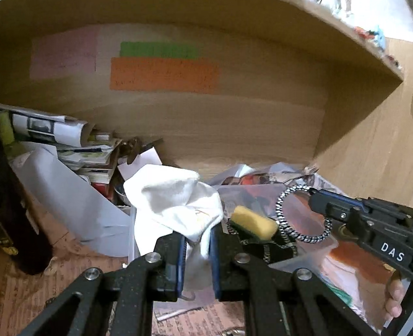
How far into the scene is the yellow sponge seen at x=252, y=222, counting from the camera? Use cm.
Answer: The distance between the lens and the yellow sponge seen at x=252, y=222 is 25.3 centimeters.
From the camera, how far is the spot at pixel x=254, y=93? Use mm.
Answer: The distance from the camera to the spot at pixel x=254, y=93 is 391 millimeters.
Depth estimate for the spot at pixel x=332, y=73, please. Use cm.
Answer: From the lens, the spot at pixel x=332, y=73 is about 40.4 centimeters away.
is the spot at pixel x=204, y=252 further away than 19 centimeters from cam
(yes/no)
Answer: No
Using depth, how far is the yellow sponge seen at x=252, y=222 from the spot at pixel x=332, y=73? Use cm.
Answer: Between the yellow sponge seen at x=252, y=222 and the spot at pixel x=332, y=73, the distance is 44.6 centimeters.
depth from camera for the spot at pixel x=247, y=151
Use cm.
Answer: The spot at pixel x=247, y=151 lies at roughly 45.3 centimeters from the camera.
